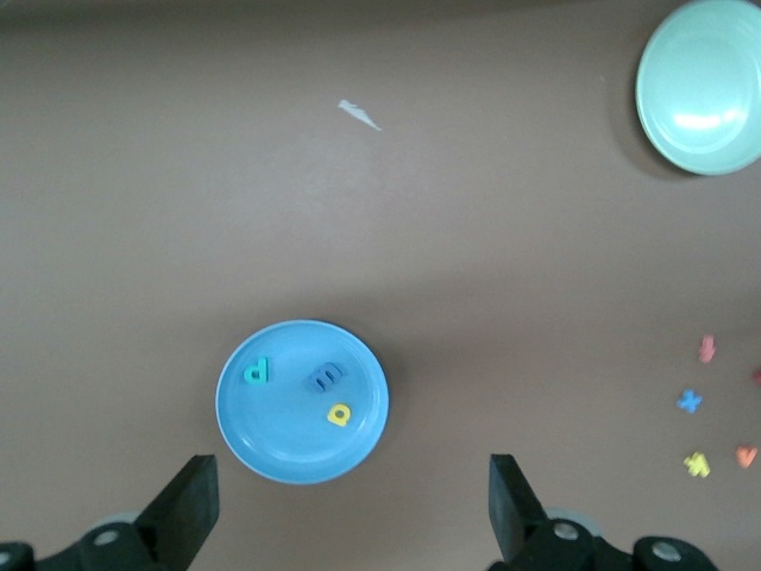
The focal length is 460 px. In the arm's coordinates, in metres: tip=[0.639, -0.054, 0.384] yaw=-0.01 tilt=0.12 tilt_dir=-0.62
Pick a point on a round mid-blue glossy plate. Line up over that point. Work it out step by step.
Round mid-blue glossy plate: at (302, 391)
Where the gripper would land: (344, 293)
Gap right in the image ≈ -0.054 m
Gap up in the image ≈ -0.117 m
Image right, in the arm's axes = (cos(yaw), sin(yaw)) = (cos(-0.01), sin(-0.01)) = (1.000, -0.010)
Image up, in the arm's axes = (-sin(yaw), cos(yaw)) = (0.010, 1.000)
Move = gap right × image right + gap up × image up = -0.054 × (1.000, -0.010) + (-0.117) × (0.010, 1.000) = (-0.055, -0.116) m
New position = tip + move = (0.639, -0.054) + (-0.055, -0.116) = (0.584, -0.170) m
Length of the move = √((-0.055)² + (-0.116)²) = 0.128 m
Lined up already (within 0.02 m)? 0.128 ≥ 0.02, so no
